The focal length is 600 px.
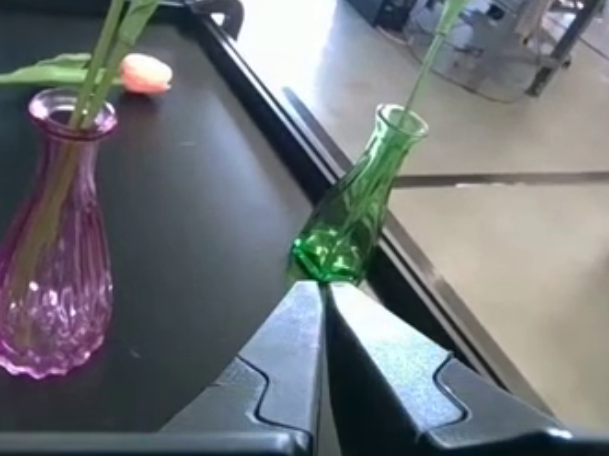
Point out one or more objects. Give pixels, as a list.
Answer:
- small green glass vase (350, 217)

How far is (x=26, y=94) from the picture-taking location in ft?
1.552

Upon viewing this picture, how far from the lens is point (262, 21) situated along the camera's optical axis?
299.7cm

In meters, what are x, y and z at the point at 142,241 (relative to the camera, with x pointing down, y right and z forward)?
(0.009, -0.110, 0.399)

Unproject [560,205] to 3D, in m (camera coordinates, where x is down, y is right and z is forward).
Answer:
(-0.101, 1.092, 2.597)

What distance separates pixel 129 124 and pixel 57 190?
0.256 m

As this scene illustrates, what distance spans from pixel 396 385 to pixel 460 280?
195.5cm

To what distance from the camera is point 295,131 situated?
0.549m

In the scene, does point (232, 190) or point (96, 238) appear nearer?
point (96, 238)

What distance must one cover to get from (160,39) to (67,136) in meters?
0.435

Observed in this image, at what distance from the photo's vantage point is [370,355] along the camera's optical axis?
0.249 ft

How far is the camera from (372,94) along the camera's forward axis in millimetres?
2776

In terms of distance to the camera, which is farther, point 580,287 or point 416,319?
point 580,287

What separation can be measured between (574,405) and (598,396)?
0.116 m

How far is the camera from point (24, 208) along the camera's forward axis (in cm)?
26.2

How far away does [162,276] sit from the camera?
38.1 cm

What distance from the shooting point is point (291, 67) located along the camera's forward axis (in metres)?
2.704
